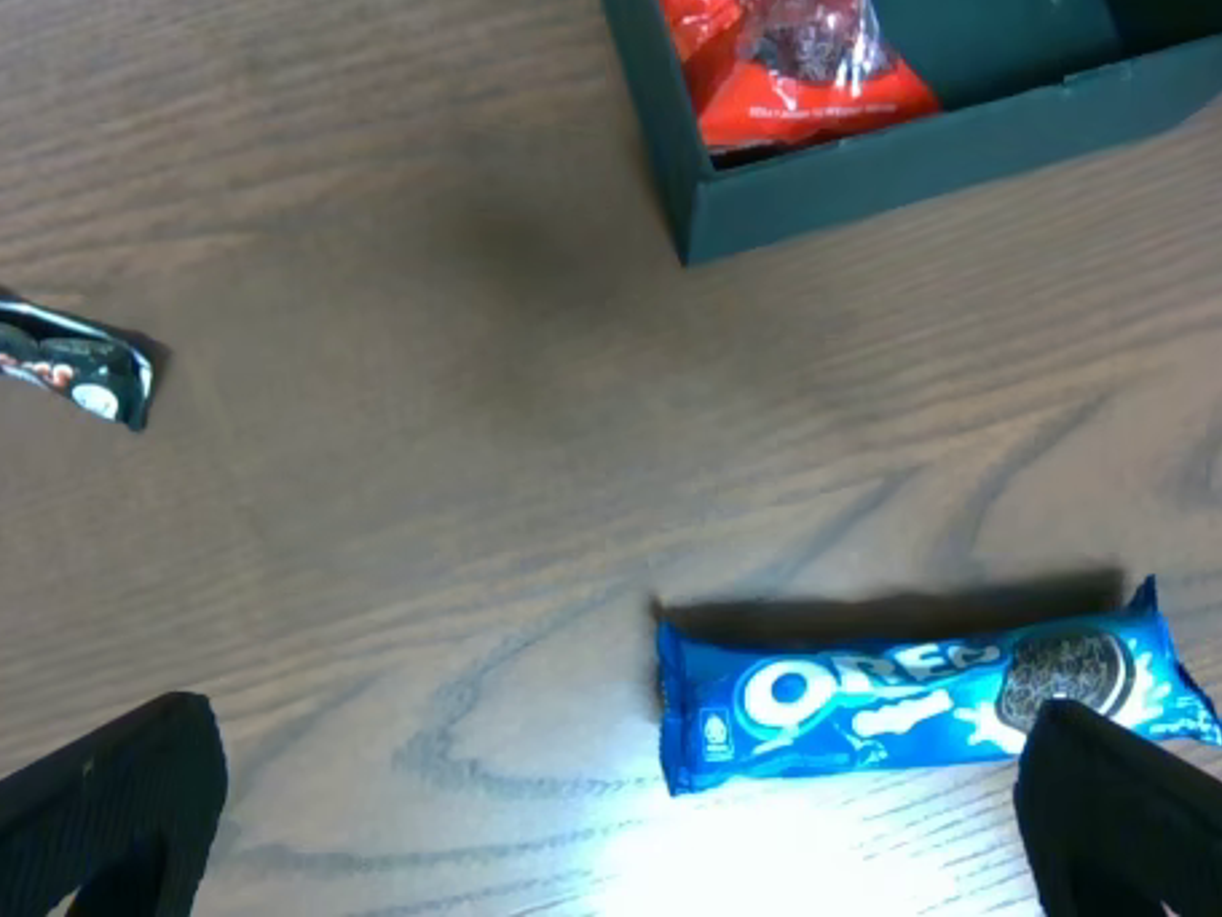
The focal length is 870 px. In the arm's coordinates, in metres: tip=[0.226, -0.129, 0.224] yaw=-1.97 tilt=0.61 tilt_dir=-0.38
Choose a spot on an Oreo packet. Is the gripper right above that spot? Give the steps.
Oreo packet: pixel (853, 706)
Going straight down, the gripper lands at: (617, 621)
Gap right in the picture ≈ 0.076 m
Gap up in the picture ≈ -0.024 m
Picture right, in the arm's axes = (cos(yaw), sin(yaw)) = (cos(-1.97), sin(-1.97)) = (-0.389, -0.921)
Picture up, in the arm's axes = (-sin(yaw), cos(yaw)) = (0.921, -0.389)
Move = gap right · picture right + gap up · picture up = 0.076 · (-0.389, -0.921) + (-0.024) · (0.921, -0.389) = (-0.052, -0.061) m
Target = tip + move = (0.226, -0.129) + (-0.052, -0.061) = (0.174, -0.190) m
Distance to move = √((-0.052)² + (-0.061)²) = 0.080 m
Lined up (within 0.02 m)? 0.080 ≥ 0.02, so no
